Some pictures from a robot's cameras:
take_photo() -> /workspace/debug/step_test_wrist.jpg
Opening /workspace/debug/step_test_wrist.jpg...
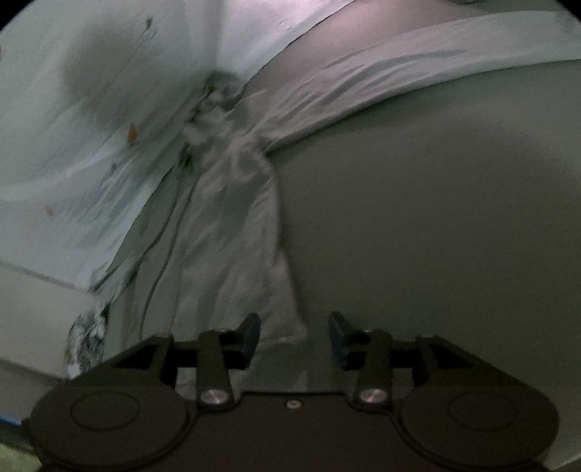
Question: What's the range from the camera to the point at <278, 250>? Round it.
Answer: 9 inches

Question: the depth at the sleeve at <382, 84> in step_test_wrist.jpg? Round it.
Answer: 8 inches

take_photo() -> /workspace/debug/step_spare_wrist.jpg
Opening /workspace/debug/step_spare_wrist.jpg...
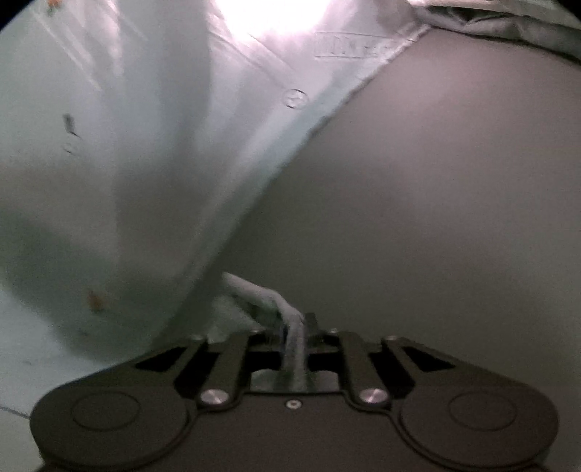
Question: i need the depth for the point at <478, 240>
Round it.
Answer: 6 inches

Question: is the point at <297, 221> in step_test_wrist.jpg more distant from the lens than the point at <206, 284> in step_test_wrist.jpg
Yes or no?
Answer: no

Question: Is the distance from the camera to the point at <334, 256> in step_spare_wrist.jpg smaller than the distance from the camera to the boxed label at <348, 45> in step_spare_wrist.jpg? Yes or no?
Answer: yes

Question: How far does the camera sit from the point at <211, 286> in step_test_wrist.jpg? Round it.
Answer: 11 inches

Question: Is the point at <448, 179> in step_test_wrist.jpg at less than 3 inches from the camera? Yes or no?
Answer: no

